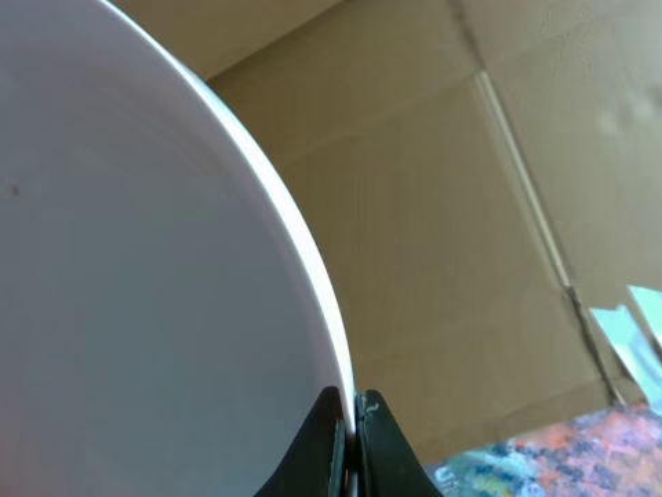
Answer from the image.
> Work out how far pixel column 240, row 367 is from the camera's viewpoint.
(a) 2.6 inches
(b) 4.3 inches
b
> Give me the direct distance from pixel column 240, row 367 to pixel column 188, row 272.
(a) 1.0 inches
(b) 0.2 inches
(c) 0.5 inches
a
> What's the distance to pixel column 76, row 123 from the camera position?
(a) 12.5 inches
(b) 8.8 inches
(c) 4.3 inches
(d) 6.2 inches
c
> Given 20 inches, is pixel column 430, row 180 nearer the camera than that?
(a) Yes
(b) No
b
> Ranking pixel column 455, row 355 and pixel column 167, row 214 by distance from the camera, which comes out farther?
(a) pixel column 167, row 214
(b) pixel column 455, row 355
b
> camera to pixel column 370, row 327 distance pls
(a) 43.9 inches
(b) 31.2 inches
b
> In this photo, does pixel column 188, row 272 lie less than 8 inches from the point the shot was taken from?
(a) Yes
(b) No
a
